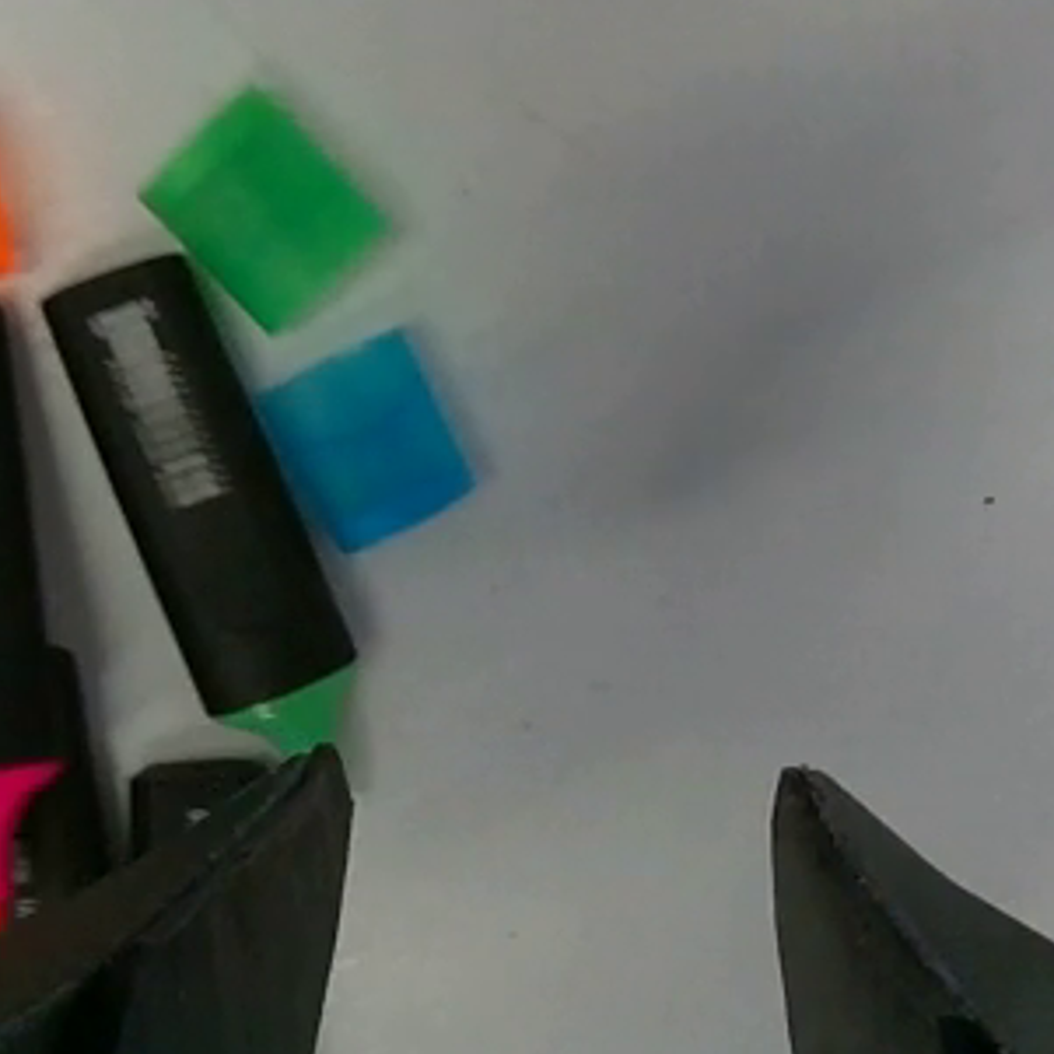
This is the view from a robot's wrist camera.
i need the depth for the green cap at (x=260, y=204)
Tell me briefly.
Around 21.8 cm.
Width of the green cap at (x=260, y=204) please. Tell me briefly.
I'd say 3.1 cm.
